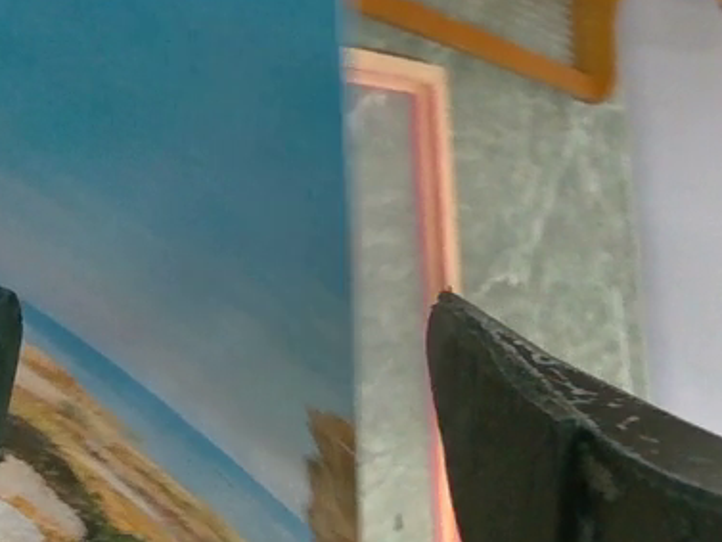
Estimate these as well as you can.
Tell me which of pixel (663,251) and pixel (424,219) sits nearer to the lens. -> pixel (424,219)
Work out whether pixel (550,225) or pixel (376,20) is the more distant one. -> pixel (550,225)
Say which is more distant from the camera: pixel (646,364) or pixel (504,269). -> pixel (646,364)
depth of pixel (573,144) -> approximately 777 mm
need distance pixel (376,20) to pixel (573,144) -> approximately 262 mm
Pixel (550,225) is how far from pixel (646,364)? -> approximately 194 mm
